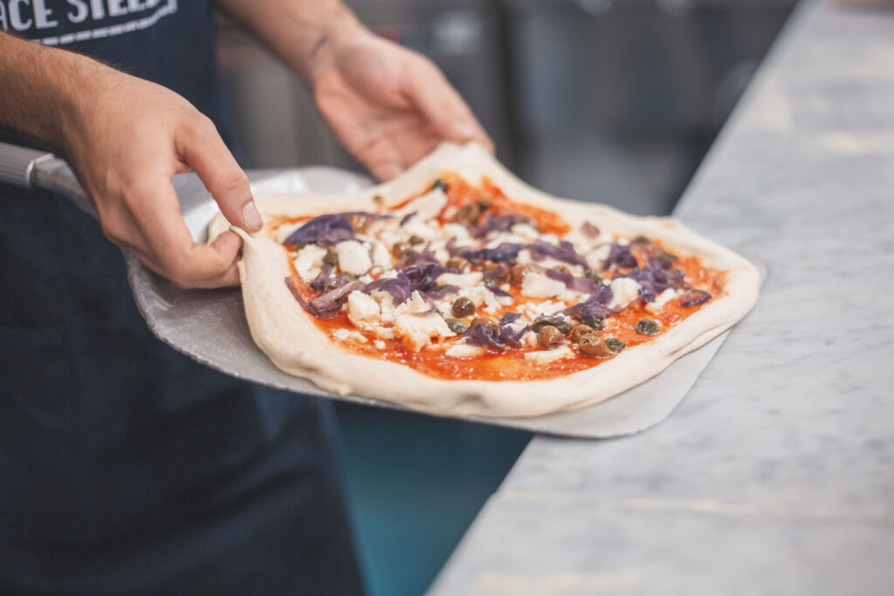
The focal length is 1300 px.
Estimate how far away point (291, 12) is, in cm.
100.7
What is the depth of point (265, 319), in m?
0.751
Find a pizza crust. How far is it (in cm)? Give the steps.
Pixel: (464, 394)
Endpoints: (245, 300), (746, 309)
Apparent span = √((746 - 245)² + (309 - 300)²) = 501 px
Actual span ≈ 28.8 cm
Distance from the camera = focal length × actual span / apparent span = 1300 × 28.8 / 501 = 74.7 cm
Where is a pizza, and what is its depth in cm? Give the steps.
Pixel: (478, 291)
Endpoints: (241, 283), (751, 304)
Apparent span = √((751 - 241)² + (304 - 283)²) = 510 px
Actual span ≈ 31.2 cm
Distance from the camera = focal length × actual span / apparent span = 1300 × 31.2 / 510 = 79.5 cm
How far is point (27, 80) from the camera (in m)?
0.758
